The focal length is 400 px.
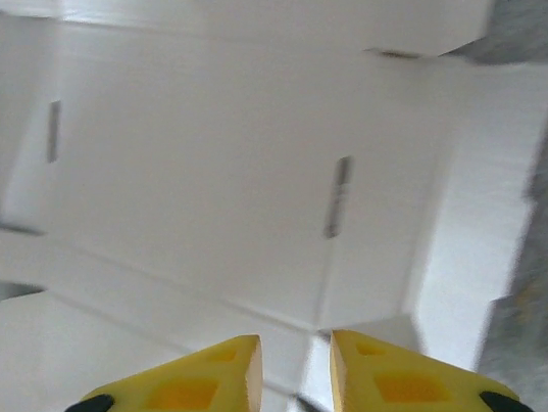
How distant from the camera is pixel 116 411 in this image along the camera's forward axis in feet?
0.204

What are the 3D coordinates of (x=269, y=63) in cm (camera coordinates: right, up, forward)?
(-0.2, 7.2, 20.1)

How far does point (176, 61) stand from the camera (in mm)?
223

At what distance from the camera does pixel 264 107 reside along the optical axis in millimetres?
205

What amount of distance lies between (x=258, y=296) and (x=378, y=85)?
0.410 ft

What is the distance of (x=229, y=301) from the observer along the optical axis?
0.227m

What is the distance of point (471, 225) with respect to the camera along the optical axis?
0.563 feet

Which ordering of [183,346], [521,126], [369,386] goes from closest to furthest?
1. [369,386]
2. [521,126]
3. [183,346]

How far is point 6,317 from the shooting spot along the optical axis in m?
0.307

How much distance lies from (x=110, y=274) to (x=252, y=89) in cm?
15.0

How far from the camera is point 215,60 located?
213 millimetres

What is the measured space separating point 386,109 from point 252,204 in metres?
0.083

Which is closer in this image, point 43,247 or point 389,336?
point 389,336

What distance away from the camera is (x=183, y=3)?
21.7 cm

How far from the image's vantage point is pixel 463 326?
0.583 feet

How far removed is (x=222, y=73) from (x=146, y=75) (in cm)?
5.1

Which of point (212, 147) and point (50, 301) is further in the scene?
point (50, 301)

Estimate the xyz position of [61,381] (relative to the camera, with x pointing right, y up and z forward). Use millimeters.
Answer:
(-151, -125, 290)

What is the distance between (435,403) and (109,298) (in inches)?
9.52

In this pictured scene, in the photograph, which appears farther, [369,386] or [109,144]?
[109,144]

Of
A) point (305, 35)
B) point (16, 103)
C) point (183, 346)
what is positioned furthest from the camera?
point (16, 103)

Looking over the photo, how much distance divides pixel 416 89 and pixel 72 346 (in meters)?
0.274

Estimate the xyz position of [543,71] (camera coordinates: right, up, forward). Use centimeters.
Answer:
(10.9, 5.5, 15.4)
